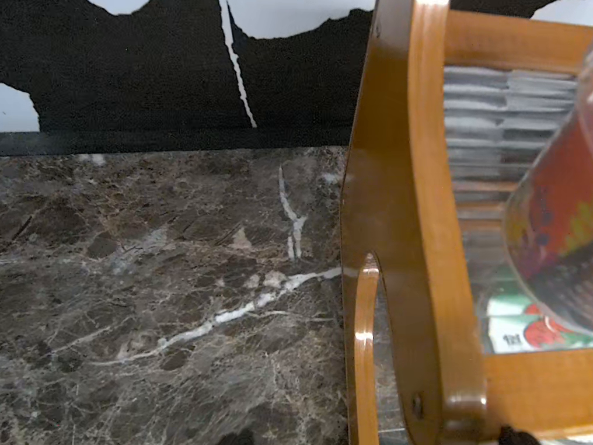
Please tell me whether the spot at (17, 389) or the spot at (421, 201) is farther from the camera.
=> The spot at (17, 389)
The spot at (173, 30) vs the spot at (447, 383), which is nearer the lens?
=> The spot at (447, 383)
what's the real distance the spot at (122, 367) to the spot at (421, 201)
A rough figure will do.
=> Roughly 22 centimetres
Q: distance between the spot at (303, 301) and the spot at (17, 389)? A rough figure will do.
=> Roughly 16 centimetres
Please tell me the depth of the spot at (303, 301) as seen from the camera. A rough figure will do.
=> Roughly 26 centimetres
The spot at (447, 383) and the spot at (173, 30): distance? A rough figure will do.
=> Roughly 26 centimetres
